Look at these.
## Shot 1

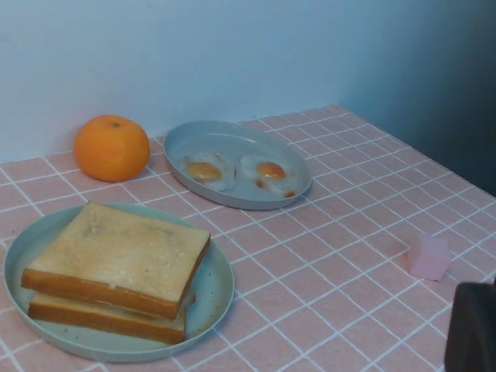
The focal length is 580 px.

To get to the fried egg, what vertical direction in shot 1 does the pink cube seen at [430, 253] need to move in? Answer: Up.
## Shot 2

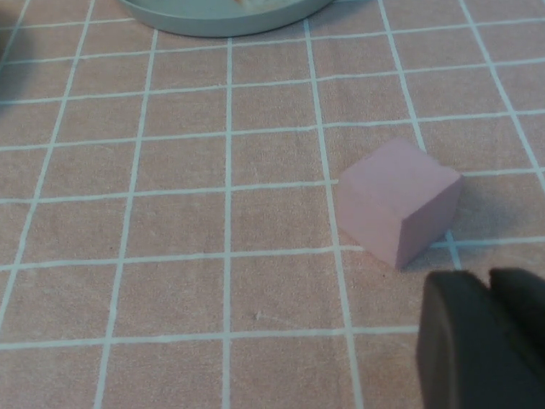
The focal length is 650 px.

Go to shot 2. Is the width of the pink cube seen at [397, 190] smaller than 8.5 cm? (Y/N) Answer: Y.
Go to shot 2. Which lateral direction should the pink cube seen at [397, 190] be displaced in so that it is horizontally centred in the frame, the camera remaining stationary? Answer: Left.
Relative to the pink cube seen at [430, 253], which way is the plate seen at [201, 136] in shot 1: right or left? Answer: Left.
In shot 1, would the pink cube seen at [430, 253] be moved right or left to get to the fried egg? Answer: Left.
